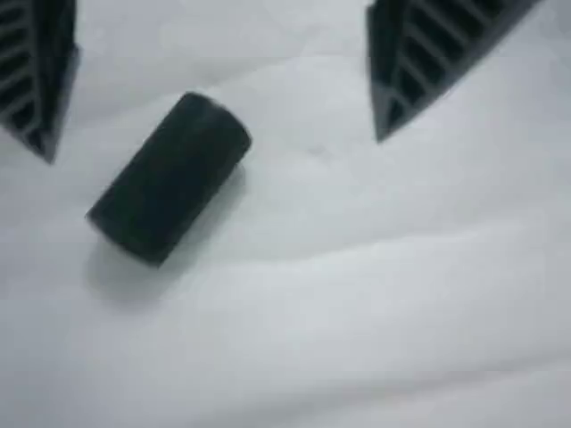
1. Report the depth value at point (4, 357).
Looking through the camera, point (4, 357) is about 23.7 cm away.
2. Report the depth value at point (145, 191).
Looking through the camera, point (145, 191) is about 17.0 cm away.
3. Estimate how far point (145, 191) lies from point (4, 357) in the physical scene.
The Euclidean distance from point (4, 357) to point (145, 191) measures 16.0 cm.
